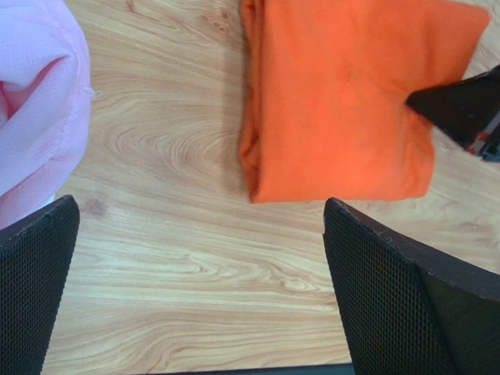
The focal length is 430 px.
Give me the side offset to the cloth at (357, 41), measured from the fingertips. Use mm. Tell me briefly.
Close to 136 mm right.

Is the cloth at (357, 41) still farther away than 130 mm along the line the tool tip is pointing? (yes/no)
yes

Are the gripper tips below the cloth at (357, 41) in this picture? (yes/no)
Yes.

